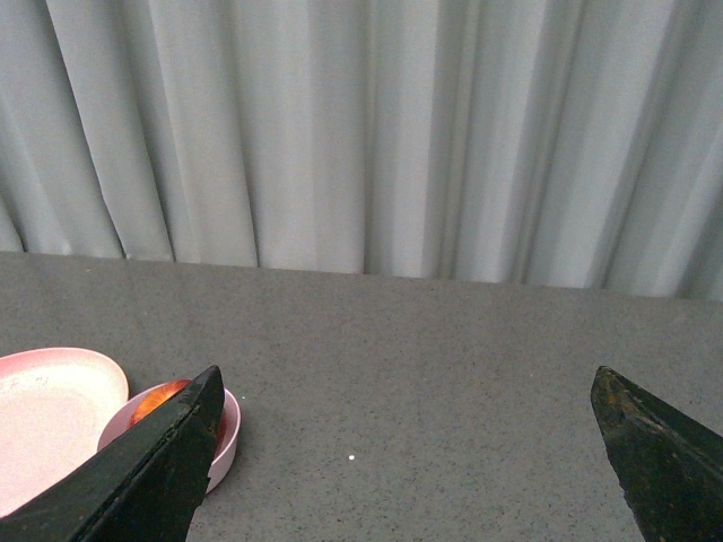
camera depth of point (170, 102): 23 in
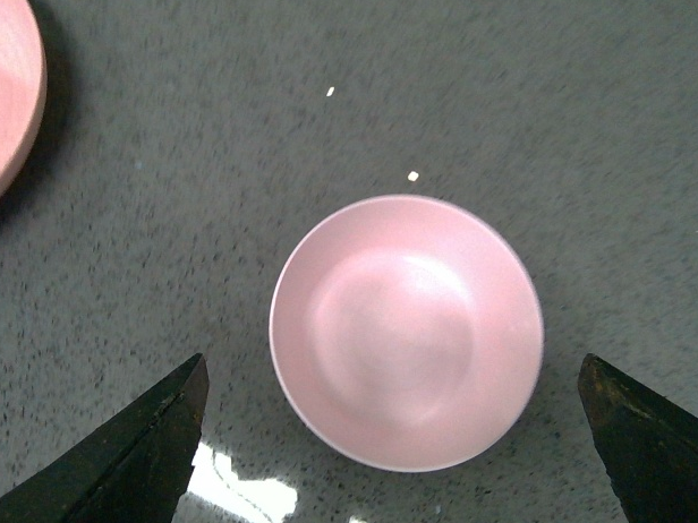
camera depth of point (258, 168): 10 in
